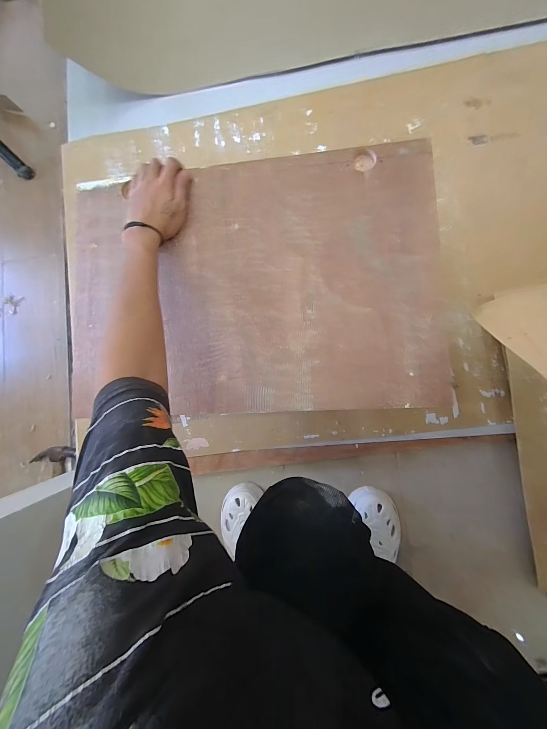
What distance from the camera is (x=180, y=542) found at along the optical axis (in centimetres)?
18.8

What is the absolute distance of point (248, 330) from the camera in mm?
396

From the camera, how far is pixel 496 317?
33.7cm

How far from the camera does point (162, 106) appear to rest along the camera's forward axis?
72.5 centimetres

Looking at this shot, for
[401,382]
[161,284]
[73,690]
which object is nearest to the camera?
[73,690]

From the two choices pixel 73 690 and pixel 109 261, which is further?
pixel 109 261

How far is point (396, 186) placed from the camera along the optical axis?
386 mm

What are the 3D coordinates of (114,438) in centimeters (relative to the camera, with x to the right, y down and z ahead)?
(-12.5, 5.8, 21.1)

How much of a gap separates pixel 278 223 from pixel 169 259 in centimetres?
17.3

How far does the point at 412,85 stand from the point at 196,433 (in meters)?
0.91

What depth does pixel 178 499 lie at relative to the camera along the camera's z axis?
0.21 meters

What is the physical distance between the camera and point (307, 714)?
0.571ft

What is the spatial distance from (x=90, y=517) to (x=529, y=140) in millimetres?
966

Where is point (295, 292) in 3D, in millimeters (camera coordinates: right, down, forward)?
(32, -105, 393)

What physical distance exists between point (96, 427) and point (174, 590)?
0.448 feet

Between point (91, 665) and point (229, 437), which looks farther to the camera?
point (229, 437)

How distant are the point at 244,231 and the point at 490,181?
1.856ft

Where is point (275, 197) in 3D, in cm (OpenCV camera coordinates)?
(0.3, -25.2, 40.7)

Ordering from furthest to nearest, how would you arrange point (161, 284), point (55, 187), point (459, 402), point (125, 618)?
point (55, 187) → point (459, 402) → point (161, 284) → point (125, 618)

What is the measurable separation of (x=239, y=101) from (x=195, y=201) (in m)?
0.64

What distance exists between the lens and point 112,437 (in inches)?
8.35

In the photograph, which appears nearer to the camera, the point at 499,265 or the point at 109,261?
the point at 109,261

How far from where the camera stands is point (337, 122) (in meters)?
0.62
